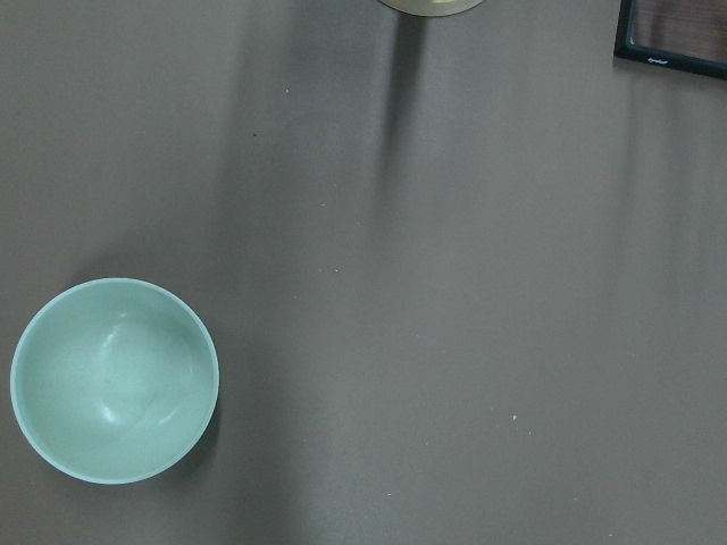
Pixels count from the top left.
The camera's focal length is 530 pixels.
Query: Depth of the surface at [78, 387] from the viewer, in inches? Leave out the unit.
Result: 15.2
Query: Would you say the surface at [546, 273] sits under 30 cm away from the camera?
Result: No
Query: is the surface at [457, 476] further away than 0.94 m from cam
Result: No
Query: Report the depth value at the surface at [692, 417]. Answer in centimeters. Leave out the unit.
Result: 42.4
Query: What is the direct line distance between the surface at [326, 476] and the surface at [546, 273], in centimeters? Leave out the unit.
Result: 23.6
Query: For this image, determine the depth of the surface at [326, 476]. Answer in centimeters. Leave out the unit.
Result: 40.4
